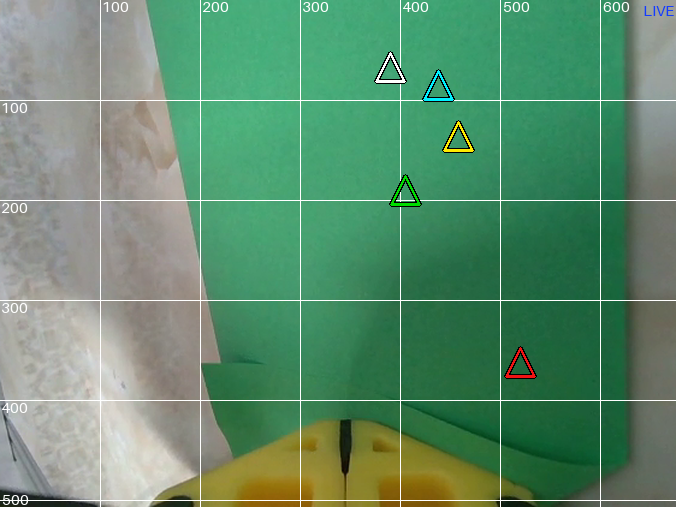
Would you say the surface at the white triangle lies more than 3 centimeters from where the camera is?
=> yes
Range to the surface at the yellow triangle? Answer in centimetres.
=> I'd estimate 6.6 centimeters.
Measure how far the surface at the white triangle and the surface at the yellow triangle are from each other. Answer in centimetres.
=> I get 1.6 centimeters.
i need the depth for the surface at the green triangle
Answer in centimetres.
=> Roughly 7.4 centimeters.
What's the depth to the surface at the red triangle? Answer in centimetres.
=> That's 6.5 centimeters.
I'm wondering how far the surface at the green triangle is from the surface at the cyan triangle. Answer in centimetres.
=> Best guess: 1.6 centimeters.
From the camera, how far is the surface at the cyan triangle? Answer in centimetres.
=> Looks like 6.6 centimeters.
